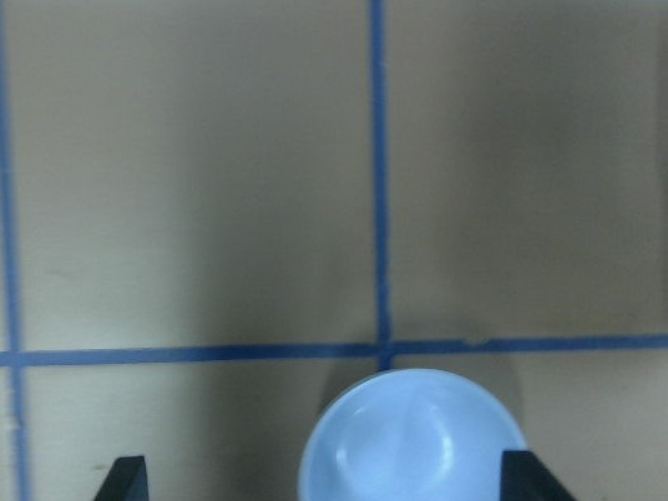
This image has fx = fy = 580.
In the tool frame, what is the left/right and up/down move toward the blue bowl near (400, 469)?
Right by 6.9 centimeters, down by 10.7 centimeters.
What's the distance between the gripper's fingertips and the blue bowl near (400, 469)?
24.9 centimeters.
